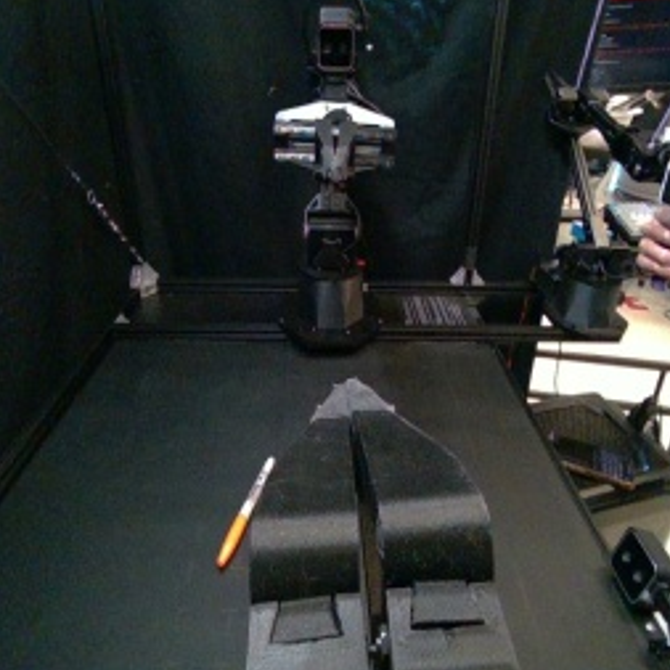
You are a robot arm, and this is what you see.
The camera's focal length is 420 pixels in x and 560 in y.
how far away is the spot at (38,321) from the camera in this shot
[cm] Leave out the unit.
=> 62.1
what is distance of the spot at (78,565) to the camera
[cm] Leave out the unit.
=> 43.3
Between the spot at (549,247) and the spot at (213,607), how far is it, in cm? Leave out the unit.
=> 89.1
How far into the scene is the spot at (218,634), counting from the camera, in cm? Leave out the unit.
=> 38.8
At what distance from the camera does the spot at (117,268) appear, in cm? Leave out the unit.
=> 85.9
